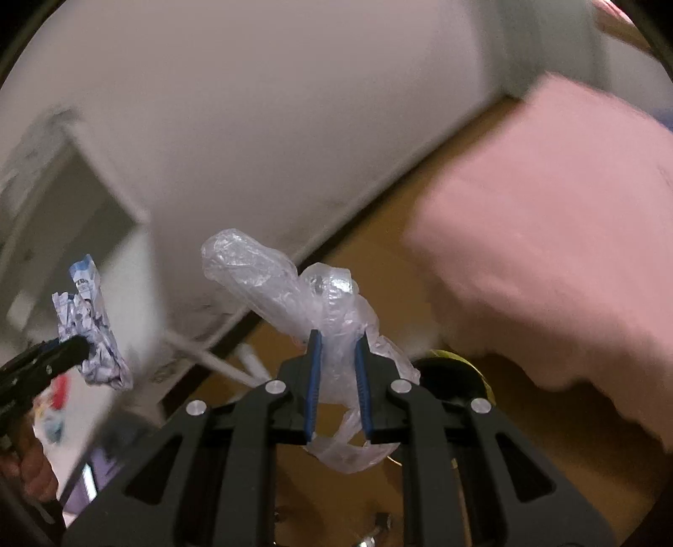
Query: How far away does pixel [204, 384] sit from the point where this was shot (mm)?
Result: approximately 911 millimetres
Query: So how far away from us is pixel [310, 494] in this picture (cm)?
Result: approximately 55.8 centimetres
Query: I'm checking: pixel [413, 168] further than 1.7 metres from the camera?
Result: no
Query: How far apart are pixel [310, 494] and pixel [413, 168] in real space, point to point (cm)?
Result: approximately 152.8 centimetres
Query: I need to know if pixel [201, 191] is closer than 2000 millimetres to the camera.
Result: yes
